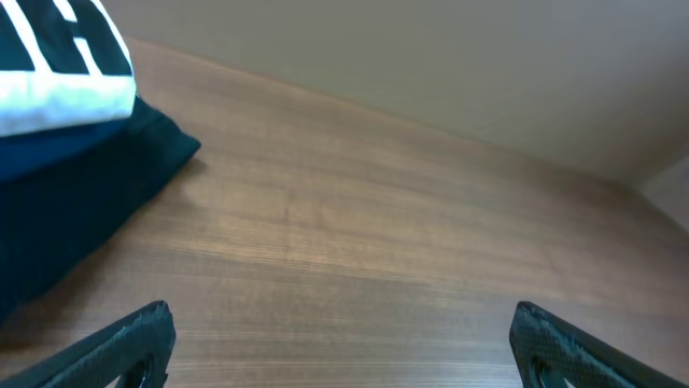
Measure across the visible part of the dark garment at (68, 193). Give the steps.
Real size: about 5.9 cm
Edges: (46, 167), (106, 239)
Size in the image = sqrt((106 - 46)^2 + (239 - 167)^2) = 94 px
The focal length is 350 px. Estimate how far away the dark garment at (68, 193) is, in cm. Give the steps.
Distance = focal length * real size / size in the image = 350 * 5.9 / 94 = 22.0 cm
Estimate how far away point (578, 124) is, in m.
0.724
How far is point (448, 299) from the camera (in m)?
0.350
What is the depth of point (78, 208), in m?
0.226
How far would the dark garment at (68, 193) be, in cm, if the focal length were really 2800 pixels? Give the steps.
Distance = focal length * real size / size in the image = 2800 * 5.9 / 94 = 175.7 cm
